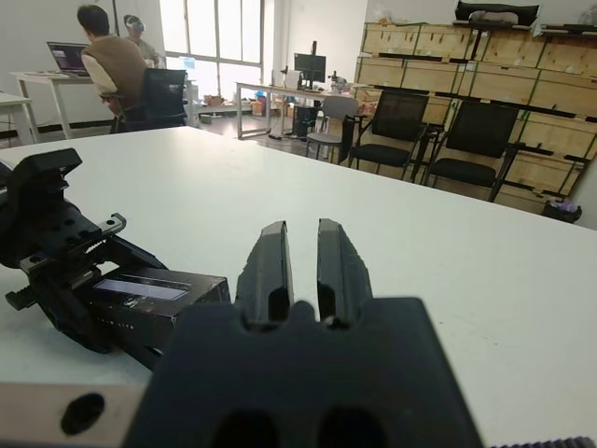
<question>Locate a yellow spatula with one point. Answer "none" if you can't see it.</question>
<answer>none</answer>
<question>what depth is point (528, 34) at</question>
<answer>7.1 feet.</answer>
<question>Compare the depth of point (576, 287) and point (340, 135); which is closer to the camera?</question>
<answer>Point (576, 287).</answer>
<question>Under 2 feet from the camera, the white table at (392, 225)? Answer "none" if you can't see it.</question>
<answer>Yes.</answer>
